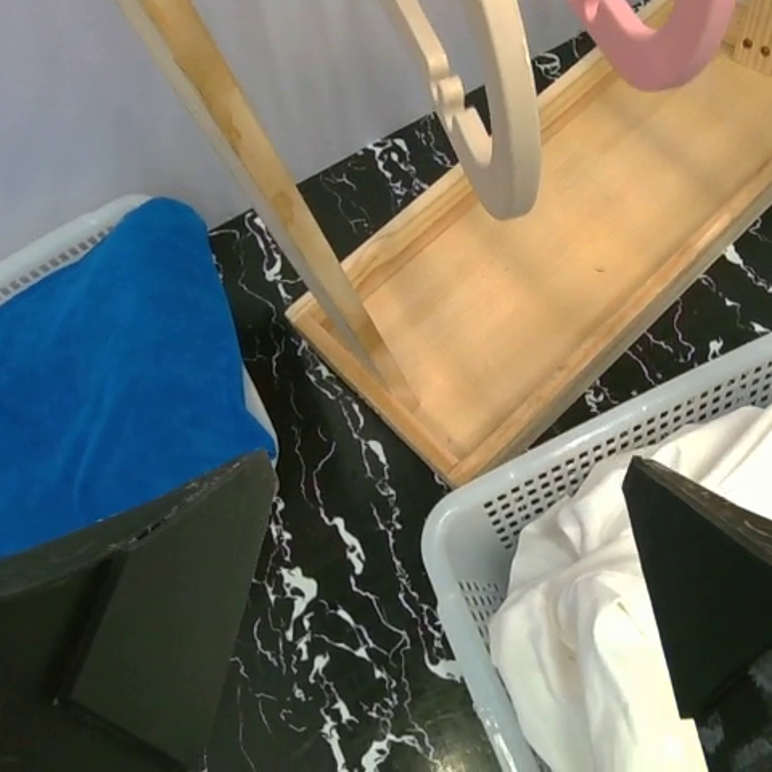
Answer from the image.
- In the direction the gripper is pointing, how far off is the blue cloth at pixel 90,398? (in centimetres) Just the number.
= 21.9
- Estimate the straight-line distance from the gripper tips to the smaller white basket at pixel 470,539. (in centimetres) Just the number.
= 29.0
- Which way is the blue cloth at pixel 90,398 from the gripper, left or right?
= left
